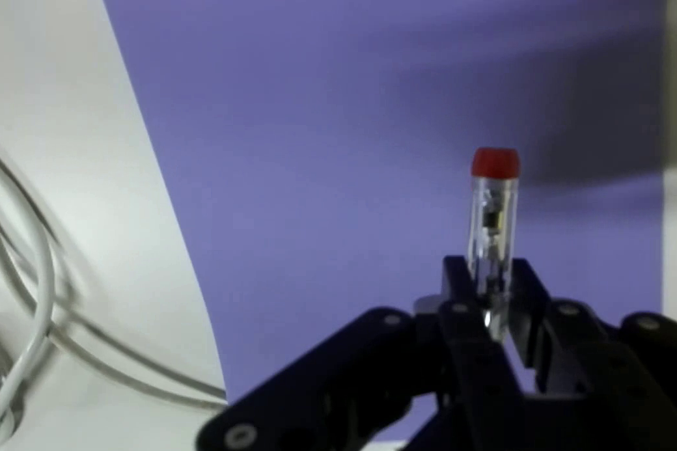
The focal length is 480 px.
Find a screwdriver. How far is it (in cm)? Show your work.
Position in the image: (494, 208)
Edge pixels: (468, 241), (514, 245)
Size in pixels = sqrt((514 - 468)^2 + (245 - 241)^2) = 46 px
True size: about 1.5 cm
Depth = focal length * true size / size in pixels = 480 * 1.5 / 46 = 15.7 cm
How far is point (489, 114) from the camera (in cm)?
22.8
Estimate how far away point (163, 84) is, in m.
0.251
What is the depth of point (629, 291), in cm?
24.7
